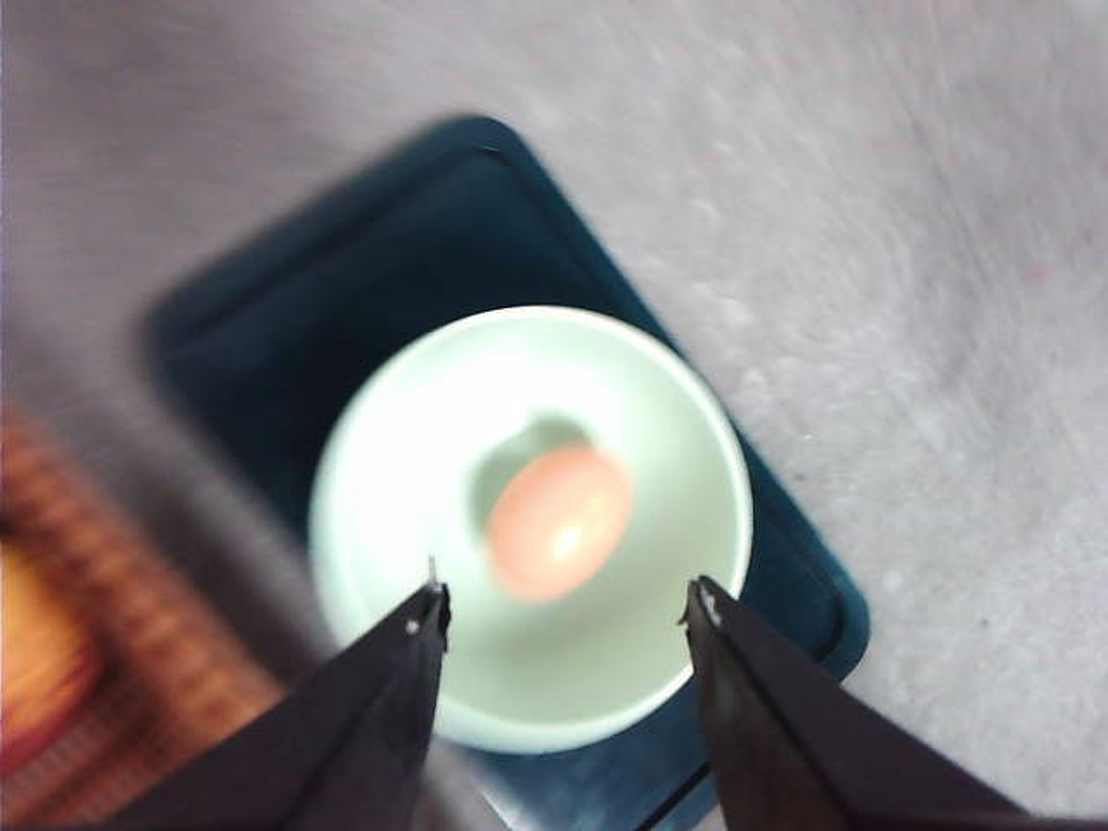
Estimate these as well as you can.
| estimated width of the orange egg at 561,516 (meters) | 0.062 |
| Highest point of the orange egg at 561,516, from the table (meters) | 0.018 |
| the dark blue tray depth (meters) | 0.286 |
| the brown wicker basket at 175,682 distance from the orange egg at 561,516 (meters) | 0.137 |
